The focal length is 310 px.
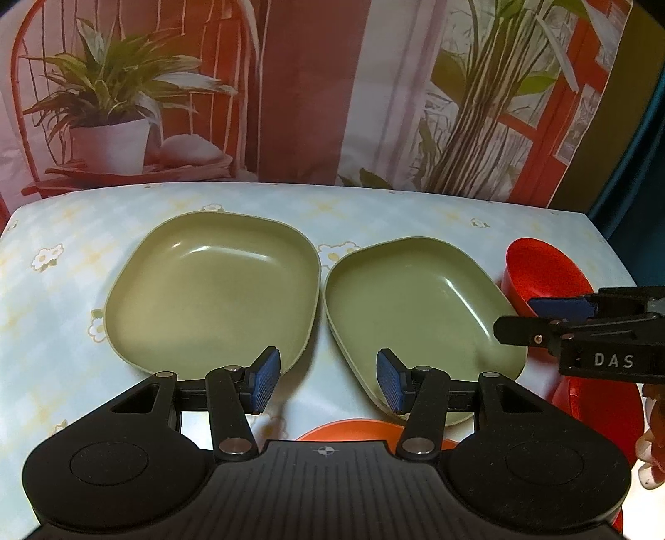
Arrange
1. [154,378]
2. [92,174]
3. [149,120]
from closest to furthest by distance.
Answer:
[154,378], [149,120], [92,174]

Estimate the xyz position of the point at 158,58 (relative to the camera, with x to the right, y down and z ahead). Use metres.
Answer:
(-0.198, -0.262, 0.258)

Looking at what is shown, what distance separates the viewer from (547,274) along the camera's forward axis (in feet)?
0.89

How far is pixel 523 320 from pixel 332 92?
32.4 centimetres

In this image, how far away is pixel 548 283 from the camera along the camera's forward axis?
0.27 m

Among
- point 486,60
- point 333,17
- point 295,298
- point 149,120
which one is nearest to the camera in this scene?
point 295,298

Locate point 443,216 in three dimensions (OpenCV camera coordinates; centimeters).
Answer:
(14.0, -7.5, 34.6)

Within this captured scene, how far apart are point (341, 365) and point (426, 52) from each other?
1.165ft

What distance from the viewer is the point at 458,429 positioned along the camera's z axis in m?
0.18

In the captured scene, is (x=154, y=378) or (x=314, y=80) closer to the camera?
(x=154, y=378)

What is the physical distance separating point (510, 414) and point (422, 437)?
2.5 cm

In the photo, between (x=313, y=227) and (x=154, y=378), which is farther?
(x=313, y=227)

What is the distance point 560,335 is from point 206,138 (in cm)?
42.4

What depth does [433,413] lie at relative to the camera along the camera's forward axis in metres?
0.07

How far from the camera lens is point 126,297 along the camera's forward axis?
0.20 m

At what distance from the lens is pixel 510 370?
19.6 cm

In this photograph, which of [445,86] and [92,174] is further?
[92,174]

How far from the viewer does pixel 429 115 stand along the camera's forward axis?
1.149 feet

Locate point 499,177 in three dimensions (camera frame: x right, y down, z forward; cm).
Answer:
(27.0, -15.8, 41.0)

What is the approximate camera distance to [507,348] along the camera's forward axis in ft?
0.70

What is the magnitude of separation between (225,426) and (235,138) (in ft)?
1.27

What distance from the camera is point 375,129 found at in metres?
0.37

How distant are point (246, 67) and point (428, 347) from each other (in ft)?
1.14
